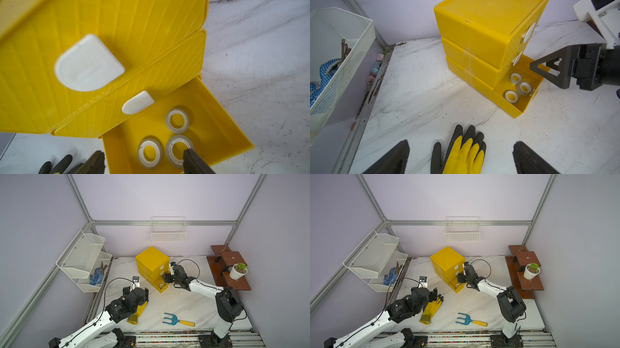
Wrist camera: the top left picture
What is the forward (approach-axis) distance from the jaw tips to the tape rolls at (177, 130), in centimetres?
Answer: about 9.3 centimetres
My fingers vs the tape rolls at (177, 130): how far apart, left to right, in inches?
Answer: right 2.4 inches
